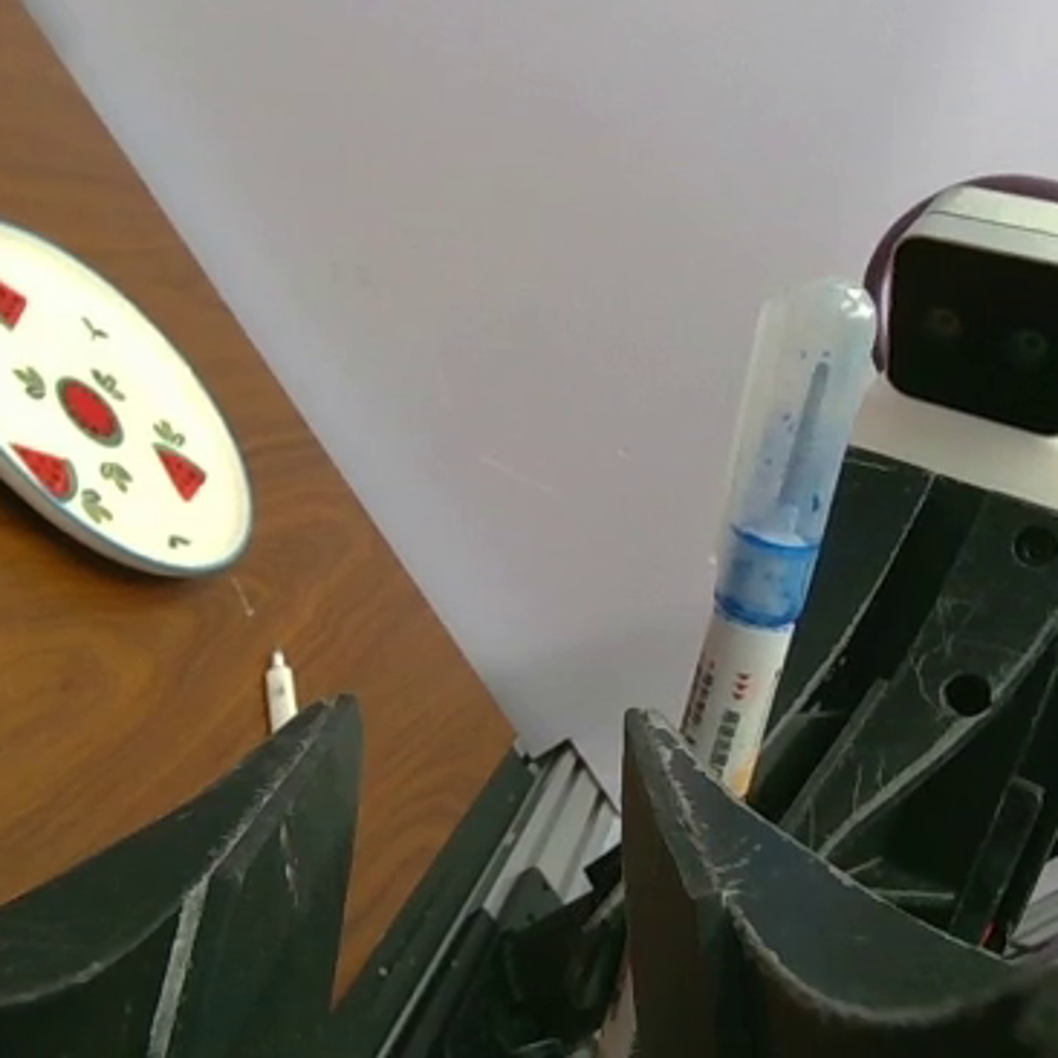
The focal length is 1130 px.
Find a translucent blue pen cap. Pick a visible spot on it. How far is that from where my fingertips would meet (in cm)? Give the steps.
Where the fingertips would meet: pixel (485, 728), depth ≈ 14.8 cm
Translucent blue pen cap: pixel (813, 342), depth ≈ 14.1 cm
Forward = object depth − fingertip depth = 14.1 − 14.8 = -0.7 cm
Right of the fingertips ≈ 4.1 cm
Down from the fingertips ≈ -4.9 cm
Distance = √(forward² + right² + down²) = √((-0.7)² + 4.1² + (-4.9)²) = 6.4 cm
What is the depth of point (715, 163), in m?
0.793
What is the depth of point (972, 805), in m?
0.215
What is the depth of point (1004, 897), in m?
0.223
